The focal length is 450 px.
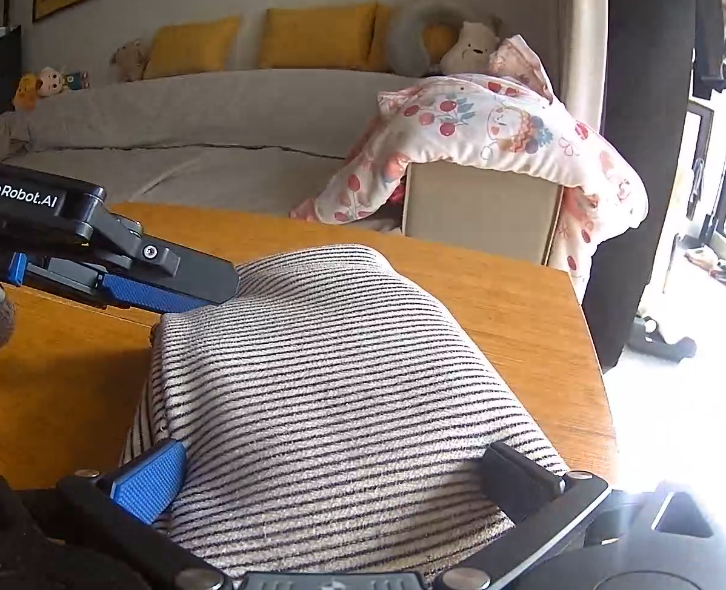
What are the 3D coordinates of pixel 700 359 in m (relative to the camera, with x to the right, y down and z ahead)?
(1.313, 0.207, 1.376)

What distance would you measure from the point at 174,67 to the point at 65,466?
1769 mm

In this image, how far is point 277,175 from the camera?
1.023 m

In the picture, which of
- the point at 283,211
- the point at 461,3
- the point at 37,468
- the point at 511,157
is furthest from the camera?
the point at 461,3

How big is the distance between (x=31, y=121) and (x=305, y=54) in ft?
5.000

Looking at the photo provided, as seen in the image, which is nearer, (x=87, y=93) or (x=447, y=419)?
(x=447, y=419)

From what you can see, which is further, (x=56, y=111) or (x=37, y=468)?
(x=56, y=111)

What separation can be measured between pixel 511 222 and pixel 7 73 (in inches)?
110.91

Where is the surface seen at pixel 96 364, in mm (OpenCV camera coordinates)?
(-180, 44, 266)

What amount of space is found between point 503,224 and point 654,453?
81.3 centimetres

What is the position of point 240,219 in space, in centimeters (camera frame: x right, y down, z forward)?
(-14.9, -9.5, 53.7)

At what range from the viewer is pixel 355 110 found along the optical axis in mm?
1297

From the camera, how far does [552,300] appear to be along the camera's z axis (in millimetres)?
402

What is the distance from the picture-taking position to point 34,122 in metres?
1.725

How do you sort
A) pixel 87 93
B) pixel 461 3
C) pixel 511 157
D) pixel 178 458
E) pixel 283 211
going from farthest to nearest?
pixel 87 93 → pixel 461 3 → pixel 283 211 → pixel 511 157 → pixel 178 458

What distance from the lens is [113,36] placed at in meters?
1.642

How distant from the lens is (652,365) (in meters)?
1.307

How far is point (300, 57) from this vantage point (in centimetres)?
137.8

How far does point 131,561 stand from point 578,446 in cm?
24.6

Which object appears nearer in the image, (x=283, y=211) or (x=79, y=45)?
(x=283, y=211)

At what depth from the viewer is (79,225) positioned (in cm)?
12.8

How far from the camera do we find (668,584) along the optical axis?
4.3 centimetres

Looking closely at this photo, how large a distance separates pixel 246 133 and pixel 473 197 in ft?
3.346
